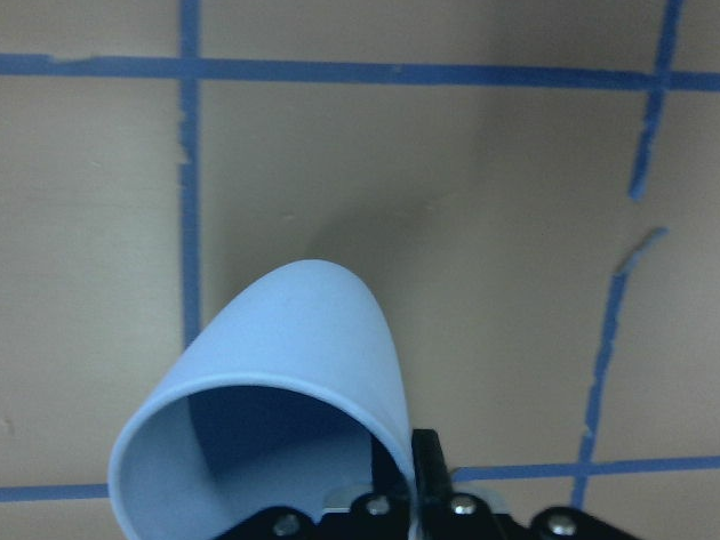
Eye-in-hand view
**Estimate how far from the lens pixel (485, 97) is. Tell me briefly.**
It's about 27.0 cm away.

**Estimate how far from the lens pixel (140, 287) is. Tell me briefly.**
It's about 28.1 cm away.

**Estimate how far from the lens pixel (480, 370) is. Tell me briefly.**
It's about 31.4 cm away.

